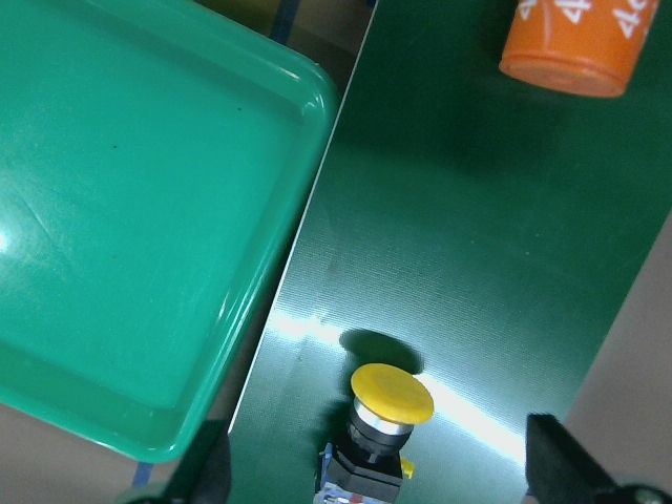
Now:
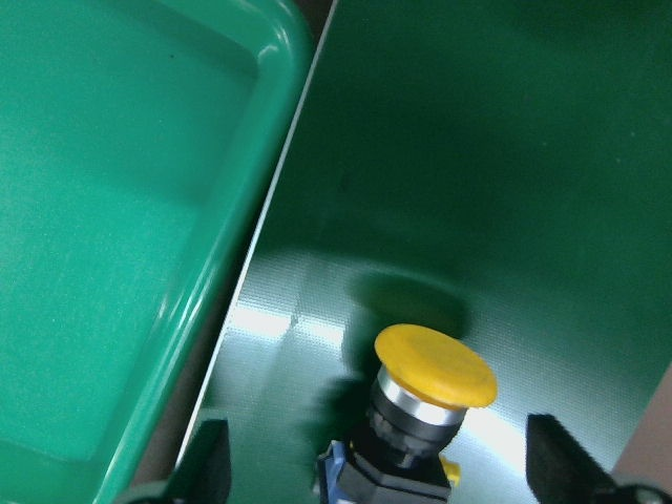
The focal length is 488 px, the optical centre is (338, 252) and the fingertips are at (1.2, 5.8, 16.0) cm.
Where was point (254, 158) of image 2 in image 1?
[297, 185]
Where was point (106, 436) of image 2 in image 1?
[184, 392]
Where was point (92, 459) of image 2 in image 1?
[174, 409]
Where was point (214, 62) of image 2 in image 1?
[271, 113]
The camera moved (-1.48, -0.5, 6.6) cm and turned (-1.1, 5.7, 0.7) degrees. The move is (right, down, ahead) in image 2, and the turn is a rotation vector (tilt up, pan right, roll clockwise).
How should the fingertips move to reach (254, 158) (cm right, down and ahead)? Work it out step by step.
Same point in image 1: (297, 185)
Lens distortion: small, but the parallax is too slight for a reliable depth
Depth by eye ≈ 18.6 cm
Right of the camera = (x − centre x) × depth ÷ focal length = (254 − 338) × 18.6 ÷ 488 = -3.2 cm
Down from the camera = (y − centre y) × depth ÷ focal length = (158 − 252) × 18.6 ÷ 488 = -3.6 cm
Offset = (right, down, depth) − fingertips = (-3.2, -3.6, 18.6) − (1.2, 5.8, 16.0) = (-4.4, -9.4, 2.6) cm
Between the fingers? no
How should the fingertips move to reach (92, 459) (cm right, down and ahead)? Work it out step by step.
Same point in image 1: (174, 409)
Lens distortion: small
Without the rotation = (174, 409) rotated by (1.1, -5.7, -0.7) degrees = (121, 407)
Parallax in y = 407 − 459 = -52 px
Pixels from centre = 407 − 252 = 155 px
Depth = (focal length × move down − pixels from centre × move ahead) ÷ parallax = (488 × (-0.5) − 155 × 6.6) ÷ (-52) = (-244 − 1023) ÷ (-52) = -1267 ÷ (-52) = 24.4 cm
Right of the camera = (x − centre x) × depth ÷ focal length = (92 − 338) × 24.4 ÷ 488 = -12.3 cm
Down from the camera = (y − centre y) × depth ÷ focal length = (459 − 252) × 24.4 ÷ 488 = 10.3 cm
Offset = (right, down, depth) − fingertips = (-12.3, 10.3, 24.4) − (1.2, 5.8, 16.0) = (-13.5, 4.5, 8.4) cm
Between the fingers? no
